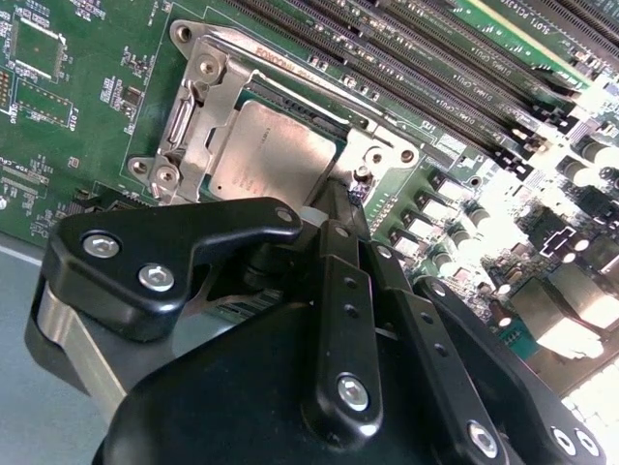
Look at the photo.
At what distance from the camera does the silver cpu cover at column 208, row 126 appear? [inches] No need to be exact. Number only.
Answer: 6
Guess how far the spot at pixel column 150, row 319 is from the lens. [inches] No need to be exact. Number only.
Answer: 3
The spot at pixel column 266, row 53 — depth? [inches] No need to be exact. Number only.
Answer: 5
